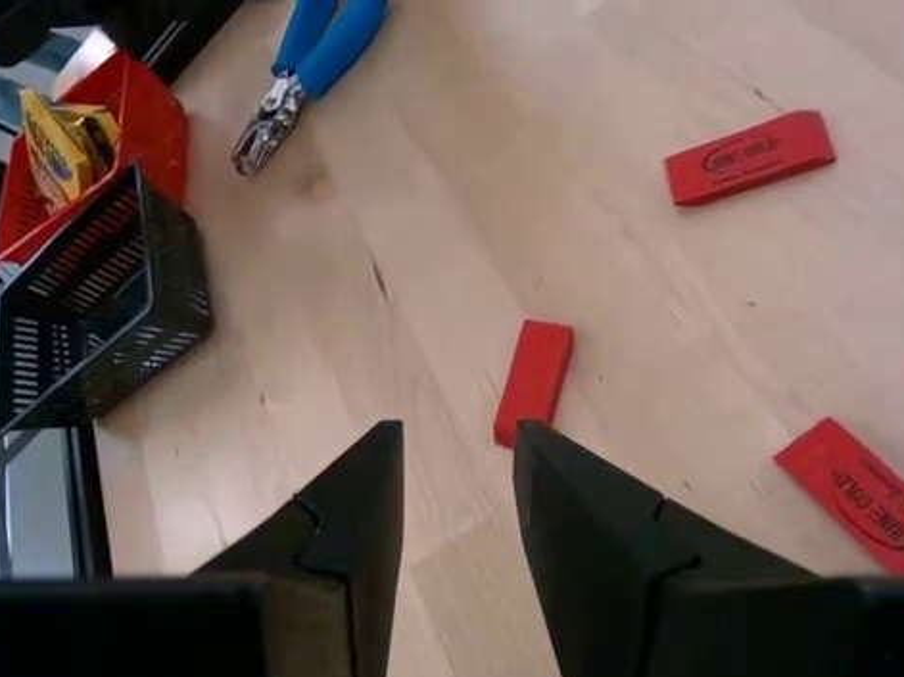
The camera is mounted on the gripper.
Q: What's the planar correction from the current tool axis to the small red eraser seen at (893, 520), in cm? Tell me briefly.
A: Move 12.0 cm right and 4.7 cm down.
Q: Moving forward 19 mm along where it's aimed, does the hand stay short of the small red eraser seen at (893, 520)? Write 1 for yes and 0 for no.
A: 1
